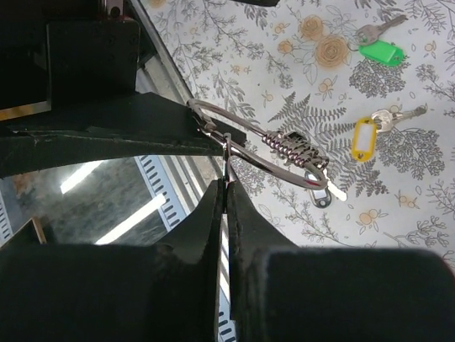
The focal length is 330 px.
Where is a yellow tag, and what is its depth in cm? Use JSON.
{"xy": [364, 137], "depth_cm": 36.1}
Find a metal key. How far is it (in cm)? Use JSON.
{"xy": [368, 34], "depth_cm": 36.6}
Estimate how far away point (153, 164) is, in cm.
49.0
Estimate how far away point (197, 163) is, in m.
0.457
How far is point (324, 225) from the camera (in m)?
0.375
